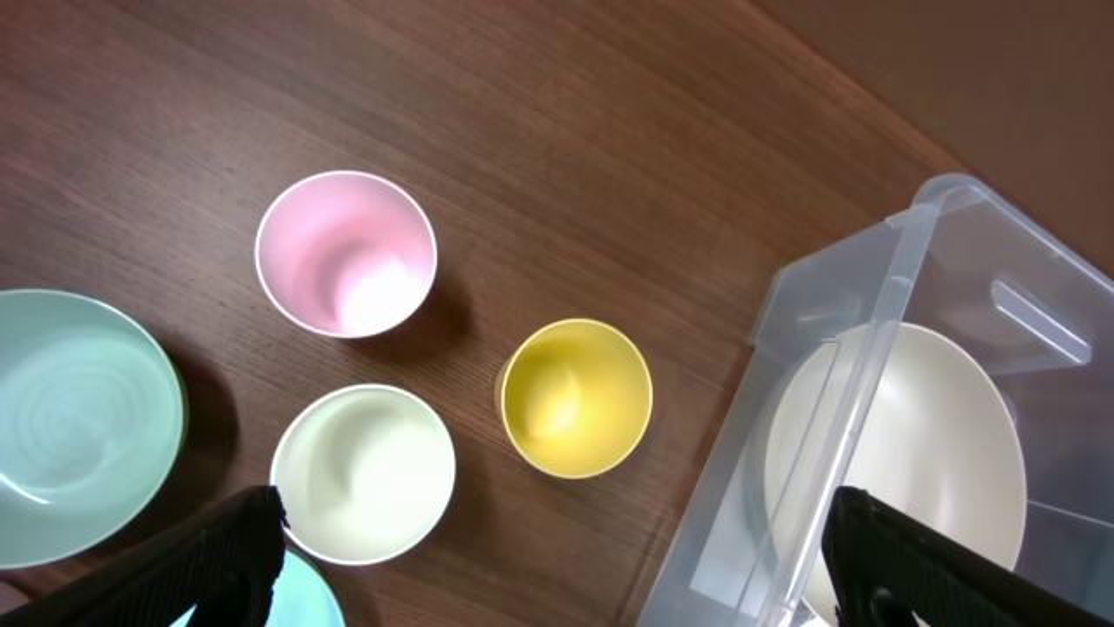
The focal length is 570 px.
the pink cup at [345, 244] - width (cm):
7.7
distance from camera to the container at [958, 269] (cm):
32.7
